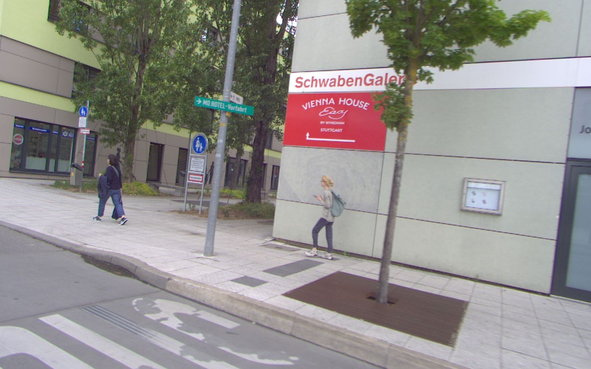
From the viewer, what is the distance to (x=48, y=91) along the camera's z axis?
18321mm

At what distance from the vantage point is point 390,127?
5183mm

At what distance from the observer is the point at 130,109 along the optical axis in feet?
58.1

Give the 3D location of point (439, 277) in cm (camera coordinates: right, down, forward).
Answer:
(266, 167, 727)

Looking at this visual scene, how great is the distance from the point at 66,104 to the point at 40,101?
4.22ft

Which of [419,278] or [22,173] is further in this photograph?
[22,173]

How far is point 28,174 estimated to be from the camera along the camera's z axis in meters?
18.0

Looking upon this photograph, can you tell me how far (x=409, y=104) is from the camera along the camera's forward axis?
17.0ft

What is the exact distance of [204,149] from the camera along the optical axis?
39.9 ft

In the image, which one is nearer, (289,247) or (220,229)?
(289,247)

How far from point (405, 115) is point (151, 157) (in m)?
26.6

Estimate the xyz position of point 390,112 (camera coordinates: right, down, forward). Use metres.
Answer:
(1.23, -0.90, 5.10)

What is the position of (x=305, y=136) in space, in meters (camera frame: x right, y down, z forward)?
(0.24, -1.07, 8.88)

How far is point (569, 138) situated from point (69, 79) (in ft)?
69.0

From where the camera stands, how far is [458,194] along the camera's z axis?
7.34 m

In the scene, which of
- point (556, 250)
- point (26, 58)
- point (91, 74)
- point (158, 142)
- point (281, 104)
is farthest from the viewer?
point (158, 142)

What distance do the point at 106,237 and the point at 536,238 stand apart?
8.02m

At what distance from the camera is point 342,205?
746cm

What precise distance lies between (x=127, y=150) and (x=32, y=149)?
861 cm

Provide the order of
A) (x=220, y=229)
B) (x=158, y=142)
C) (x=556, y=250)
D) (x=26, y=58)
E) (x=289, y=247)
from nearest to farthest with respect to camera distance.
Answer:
1. (x=556, y=250)
2. (x=289, y=247)
3. (x=220, y=229)
4. (x=26, y=58)
5. (x=158, y=142)

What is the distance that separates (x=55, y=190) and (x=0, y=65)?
6.19m

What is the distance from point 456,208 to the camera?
24.1 feet

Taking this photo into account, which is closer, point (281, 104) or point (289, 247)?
point (289, 247)
